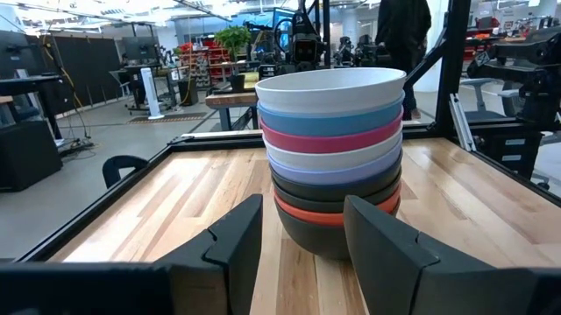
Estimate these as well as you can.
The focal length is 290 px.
For the fingertips to be even with the black bowl at x=318, y=192, the arm must advance 14.9 cm.
In this image, the white bowl at x=331, y=91 sits on the gripper's right.
Along where the gripper points, the separation between its tips and the white bowl at x=331, y=91 is 14.0 cm.
The along-axis distance from the fingertips to the blue bowl at x=291, y=123 works out to 15.1 cm.
Aligning the TCP with the black bowl at x=318, y=192 requires a shift to the right.
The side offset from the fingertips to the blue bowl at x=291, y=123 works out to 0.3 cm left.
